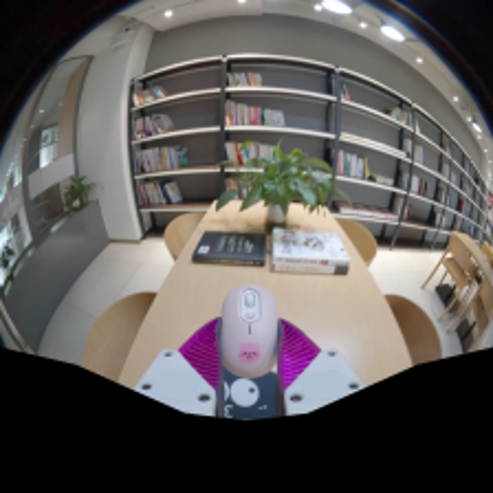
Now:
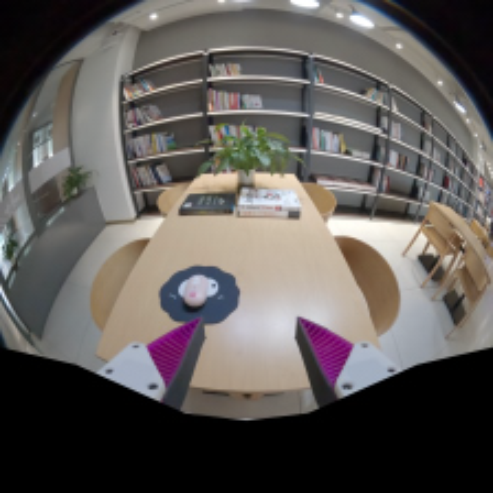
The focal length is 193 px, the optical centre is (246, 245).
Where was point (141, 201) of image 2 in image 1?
[148, 221]
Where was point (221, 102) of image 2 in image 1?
[240, 116]
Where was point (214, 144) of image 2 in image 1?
[231, 163]
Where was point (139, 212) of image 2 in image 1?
[146, 232]
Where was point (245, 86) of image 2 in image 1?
[266, 100]
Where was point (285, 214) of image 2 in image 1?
[331, 270]
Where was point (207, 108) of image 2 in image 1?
[225, 122]
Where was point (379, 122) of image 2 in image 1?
[402, 144]
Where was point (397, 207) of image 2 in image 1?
[415, 235]
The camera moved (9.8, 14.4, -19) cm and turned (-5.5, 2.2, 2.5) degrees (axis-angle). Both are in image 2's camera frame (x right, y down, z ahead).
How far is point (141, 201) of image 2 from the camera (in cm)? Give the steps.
Match in image 1: (148, 221)
Lens distortion: too large to triangulate
Estimated depth ≈ 253.0 cm
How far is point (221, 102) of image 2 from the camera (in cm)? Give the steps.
Match in image 1: (240, 116)
Lens distortion: too large to triangulate
Estimated depth ≈ 167.3 cm
